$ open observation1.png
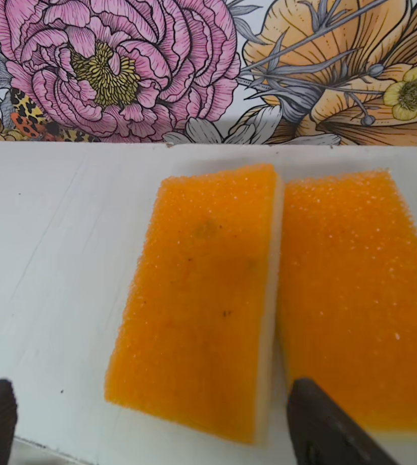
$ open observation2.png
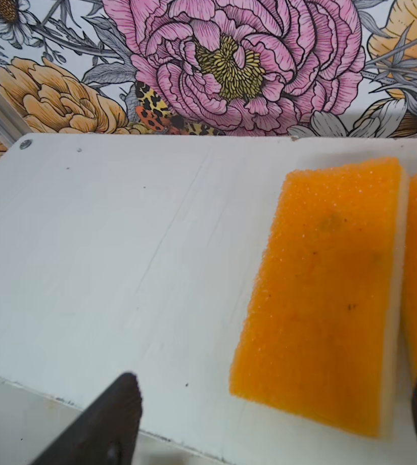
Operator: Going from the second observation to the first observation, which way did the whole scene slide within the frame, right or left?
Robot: left
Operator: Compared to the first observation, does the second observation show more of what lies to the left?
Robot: yes
